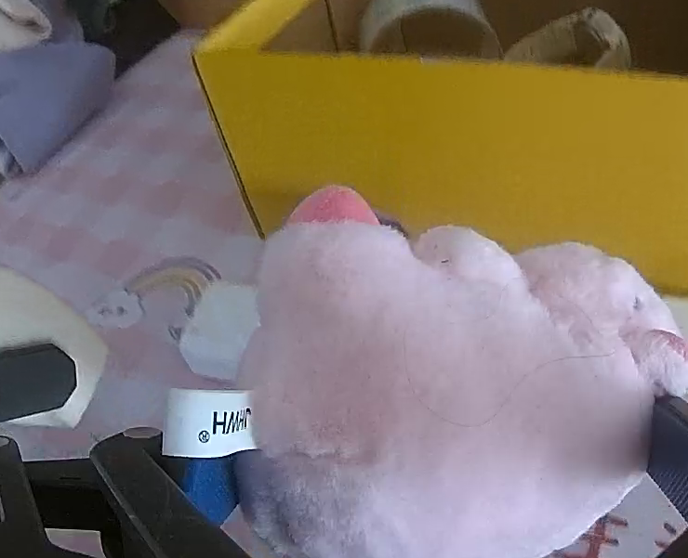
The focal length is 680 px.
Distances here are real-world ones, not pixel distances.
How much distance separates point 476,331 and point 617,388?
1.16 inches

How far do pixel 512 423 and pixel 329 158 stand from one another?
0.693 feet

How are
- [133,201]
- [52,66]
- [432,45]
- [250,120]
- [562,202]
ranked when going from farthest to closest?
[52,66] > [133,201] > [432,45] > [250,120] > [562,202]

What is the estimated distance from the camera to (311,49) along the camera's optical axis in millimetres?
367

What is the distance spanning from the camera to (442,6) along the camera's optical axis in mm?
353

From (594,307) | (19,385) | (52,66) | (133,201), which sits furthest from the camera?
(52,66)

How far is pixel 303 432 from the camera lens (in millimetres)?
102

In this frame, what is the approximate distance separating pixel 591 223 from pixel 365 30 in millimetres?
190

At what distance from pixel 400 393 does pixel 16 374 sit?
116 mm

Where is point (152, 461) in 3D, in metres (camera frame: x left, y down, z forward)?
(0.026, 0.024, 0.089)

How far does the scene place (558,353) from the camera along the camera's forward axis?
0.114 meters

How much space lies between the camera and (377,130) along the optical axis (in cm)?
27.6

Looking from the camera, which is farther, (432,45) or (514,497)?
(432,45)

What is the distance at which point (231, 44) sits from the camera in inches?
12.01

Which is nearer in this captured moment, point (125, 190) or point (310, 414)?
point (310, 414)

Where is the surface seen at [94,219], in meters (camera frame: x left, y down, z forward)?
(0.162, -0.036, 0.427)

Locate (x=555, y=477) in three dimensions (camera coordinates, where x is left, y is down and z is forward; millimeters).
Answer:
(-34, 34, 109)

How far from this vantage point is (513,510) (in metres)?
0.108

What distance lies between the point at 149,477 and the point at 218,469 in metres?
0.020

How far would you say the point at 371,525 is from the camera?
0.103 metres

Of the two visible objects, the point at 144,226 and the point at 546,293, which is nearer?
the point at 546,293

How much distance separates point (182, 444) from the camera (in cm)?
9.5

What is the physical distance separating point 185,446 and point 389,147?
205mm
